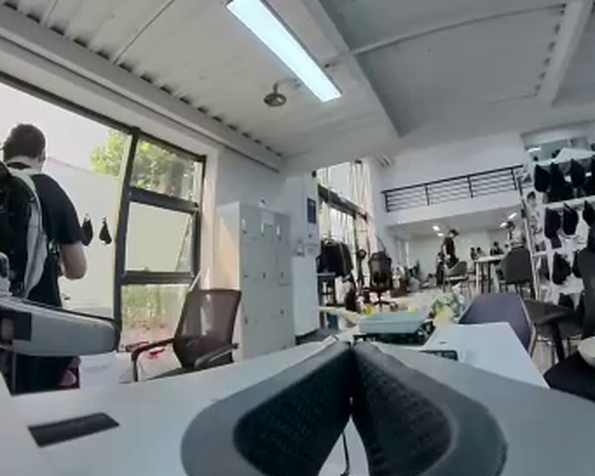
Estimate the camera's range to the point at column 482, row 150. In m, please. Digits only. 4.2
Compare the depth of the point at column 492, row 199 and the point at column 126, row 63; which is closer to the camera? point at column 126, row 63
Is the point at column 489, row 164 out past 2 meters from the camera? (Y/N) Y
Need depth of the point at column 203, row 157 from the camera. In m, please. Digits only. 3.3
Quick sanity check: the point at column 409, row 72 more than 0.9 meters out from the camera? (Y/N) Y
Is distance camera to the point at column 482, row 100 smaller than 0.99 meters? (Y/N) N
